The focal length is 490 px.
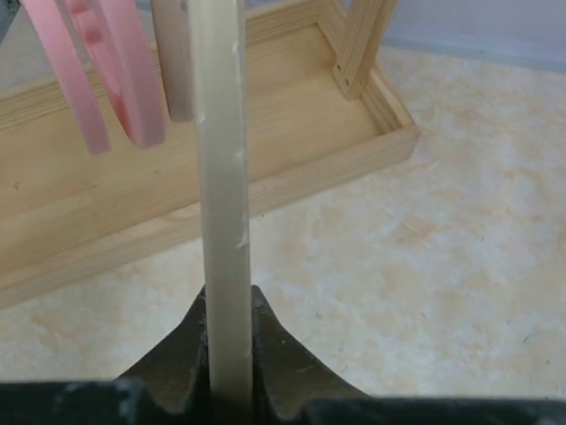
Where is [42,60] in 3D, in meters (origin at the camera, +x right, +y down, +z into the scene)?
(-0.316, -0.200, 0.620)

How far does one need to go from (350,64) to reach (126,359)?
402mm

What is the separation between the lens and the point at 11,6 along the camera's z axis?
67.6cm

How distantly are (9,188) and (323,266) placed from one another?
0.366 m

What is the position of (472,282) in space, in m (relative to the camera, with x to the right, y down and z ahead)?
(0.195, 0.074, 0.525)

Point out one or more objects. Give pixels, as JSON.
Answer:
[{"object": "beige hanger", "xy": [219, 155]}]

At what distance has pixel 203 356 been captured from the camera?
8.9cm

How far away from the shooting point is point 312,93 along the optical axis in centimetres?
60.9

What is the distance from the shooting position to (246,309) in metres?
0.086

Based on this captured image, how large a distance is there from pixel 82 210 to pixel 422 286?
0.377 metres

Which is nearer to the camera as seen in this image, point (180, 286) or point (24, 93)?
point (180, 286)

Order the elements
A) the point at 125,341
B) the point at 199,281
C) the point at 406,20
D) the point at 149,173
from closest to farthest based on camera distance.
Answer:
the point at 125,341, the point at 199,281, the point at 149,173, the point at 406,20

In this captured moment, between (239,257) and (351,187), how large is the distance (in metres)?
0.489

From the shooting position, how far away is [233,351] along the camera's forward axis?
0.287 feet

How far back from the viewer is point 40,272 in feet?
1.473

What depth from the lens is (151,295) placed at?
0.499 meters

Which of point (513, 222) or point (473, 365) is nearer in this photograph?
point (473, 365)

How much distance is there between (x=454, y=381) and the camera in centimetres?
48.3
